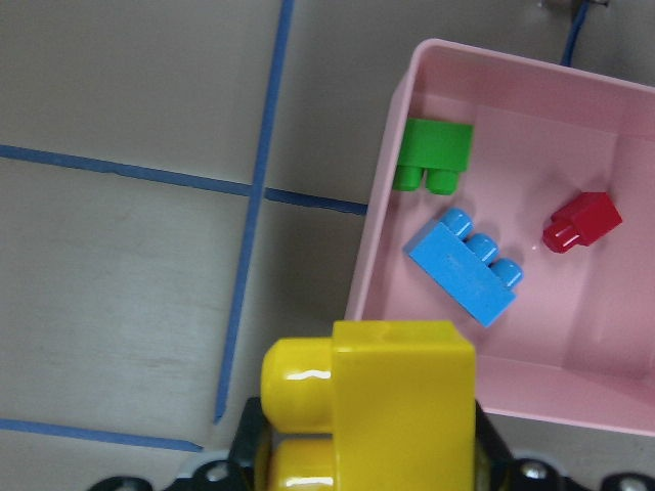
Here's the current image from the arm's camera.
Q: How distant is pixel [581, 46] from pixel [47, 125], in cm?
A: Roughly 46 cm
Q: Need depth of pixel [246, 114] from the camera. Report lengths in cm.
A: Roughly 40 cm
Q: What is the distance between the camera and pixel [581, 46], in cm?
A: Roughly 41 cm
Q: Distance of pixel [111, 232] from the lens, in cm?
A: Roughly 41 cm
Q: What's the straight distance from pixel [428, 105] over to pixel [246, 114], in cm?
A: Roughly 16 cm
